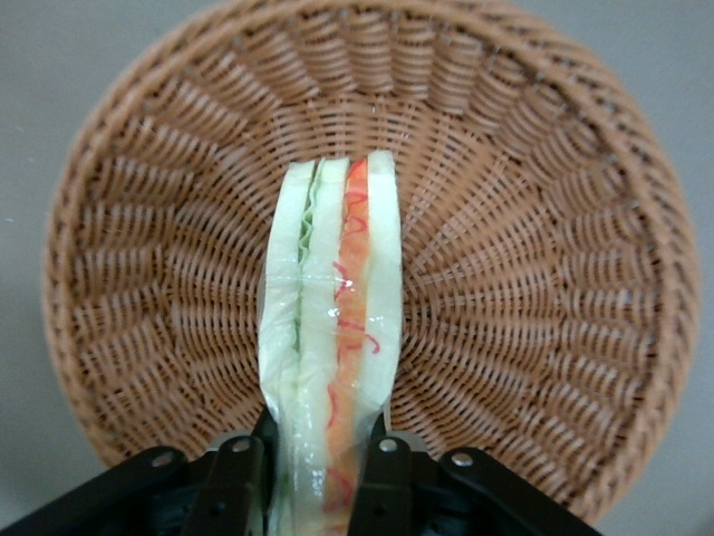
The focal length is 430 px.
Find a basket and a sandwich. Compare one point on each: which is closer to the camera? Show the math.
Basket: at (536, 223), depth: about 22.1 cm
Sandwich: at (331, 335), depth: about 14.6 cm
Compare the depths: 14.6 < 22.1
Closer to the camera: sandwich
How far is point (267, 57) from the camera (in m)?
0.188
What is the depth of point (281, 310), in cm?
14.8
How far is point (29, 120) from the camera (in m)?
0.242
